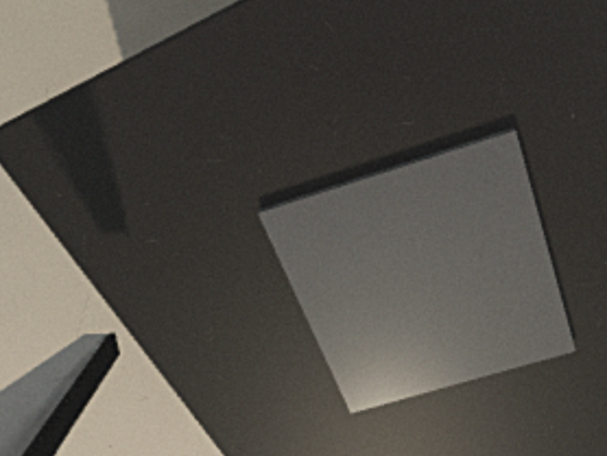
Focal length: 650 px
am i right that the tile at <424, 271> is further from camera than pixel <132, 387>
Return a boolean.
false
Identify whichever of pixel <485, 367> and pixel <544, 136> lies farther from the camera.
Farther: pixel <485, 367>
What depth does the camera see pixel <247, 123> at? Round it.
13 cm, roughly.
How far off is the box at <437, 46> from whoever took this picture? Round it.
It's roughly 12 cm from the lens.
